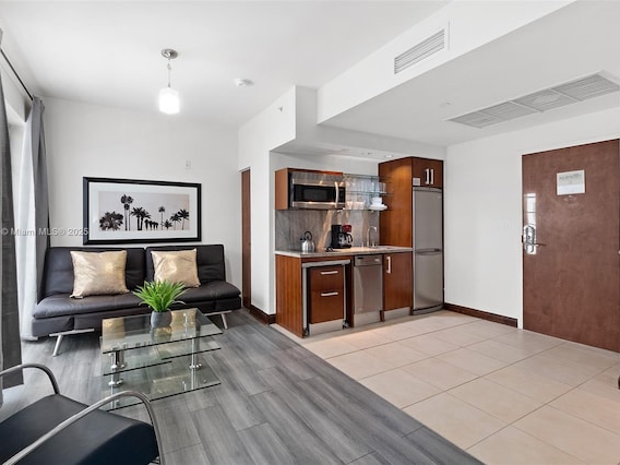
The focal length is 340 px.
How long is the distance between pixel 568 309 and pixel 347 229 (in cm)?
266

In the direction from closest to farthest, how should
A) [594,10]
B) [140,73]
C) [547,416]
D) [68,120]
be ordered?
[594,10], [547,416], [140,73], [68,120]

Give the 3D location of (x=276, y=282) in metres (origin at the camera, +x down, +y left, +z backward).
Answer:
(0.64, 0.43, -4.31)

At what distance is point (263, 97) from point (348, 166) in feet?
5.49

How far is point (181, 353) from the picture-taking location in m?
2.91

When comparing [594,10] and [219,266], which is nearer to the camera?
[594,10]

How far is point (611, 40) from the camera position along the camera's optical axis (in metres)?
2.21

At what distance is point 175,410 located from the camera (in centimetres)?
227

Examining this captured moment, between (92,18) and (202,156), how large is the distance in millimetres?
2491

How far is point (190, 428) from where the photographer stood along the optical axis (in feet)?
6.81

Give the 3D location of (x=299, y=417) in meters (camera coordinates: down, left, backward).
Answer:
(1.22, 0.07, -2.22)

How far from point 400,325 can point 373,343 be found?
2.58ft

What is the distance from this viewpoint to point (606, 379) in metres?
2.84

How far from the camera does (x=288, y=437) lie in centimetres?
202

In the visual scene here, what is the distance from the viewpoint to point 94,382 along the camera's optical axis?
2.63 m

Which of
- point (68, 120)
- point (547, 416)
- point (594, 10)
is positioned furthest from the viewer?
point (68, 120)

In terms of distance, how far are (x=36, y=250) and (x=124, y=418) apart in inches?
123

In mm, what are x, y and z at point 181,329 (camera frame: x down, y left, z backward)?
(797, 1060, -2746)

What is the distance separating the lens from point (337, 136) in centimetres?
407

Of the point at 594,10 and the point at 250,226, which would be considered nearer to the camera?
the point at 594,10

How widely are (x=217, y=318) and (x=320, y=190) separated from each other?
217 cm

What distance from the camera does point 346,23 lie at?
2588 millimetres

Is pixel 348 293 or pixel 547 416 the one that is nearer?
pixel 547 416
